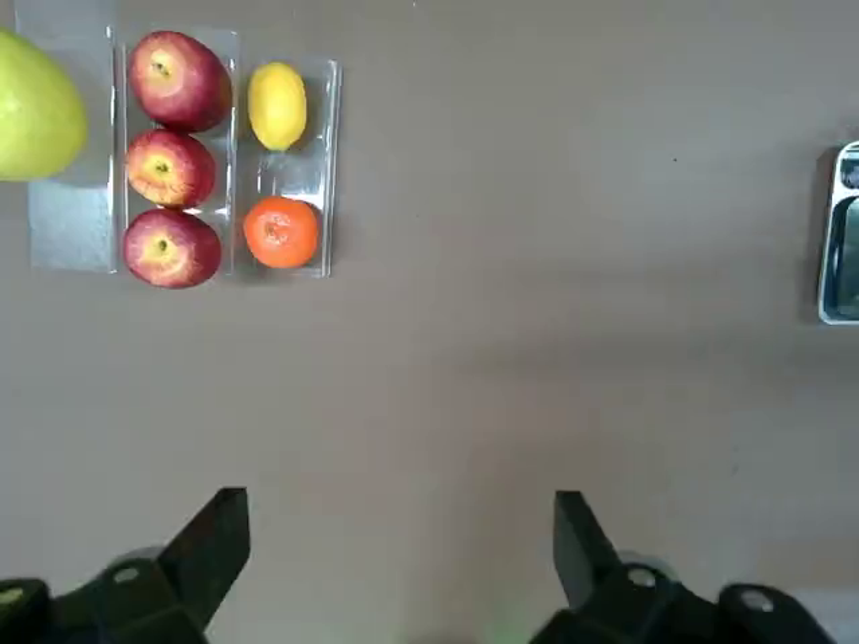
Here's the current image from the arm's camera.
[INFO] sideways move to the big yellow-green fruit at (39,113): Left: 11.4 in
[INFO] the big yellow-green fruit at (39,113) vertical offset from gripper line, gripper frame: Up: 7.2 in
[INFO] the big yellow-green fruit at (39,113) offset from the gripper tips along pointing direction: 9.9 in
